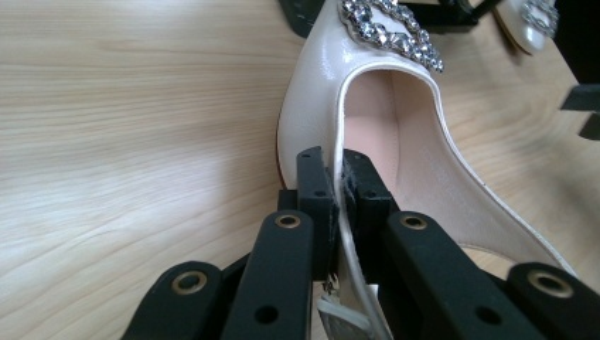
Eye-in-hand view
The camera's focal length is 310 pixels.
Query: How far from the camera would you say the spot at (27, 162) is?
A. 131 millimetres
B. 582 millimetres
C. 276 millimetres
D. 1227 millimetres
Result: A. 131 millimetres
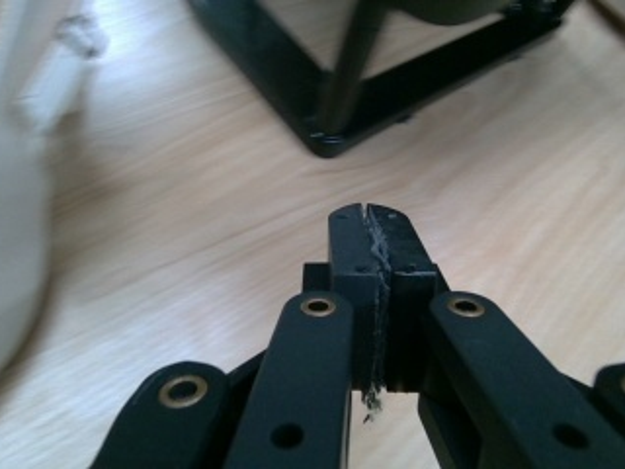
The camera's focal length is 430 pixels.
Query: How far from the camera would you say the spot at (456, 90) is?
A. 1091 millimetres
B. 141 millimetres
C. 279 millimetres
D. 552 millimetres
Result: C. 279 millimetres
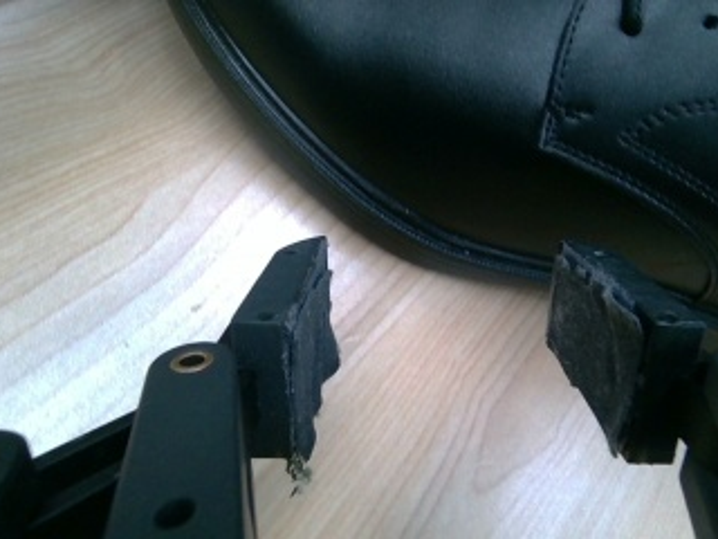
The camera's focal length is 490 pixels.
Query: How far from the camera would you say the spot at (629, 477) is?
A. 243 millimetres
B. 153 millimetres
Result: B. 153 millimetres
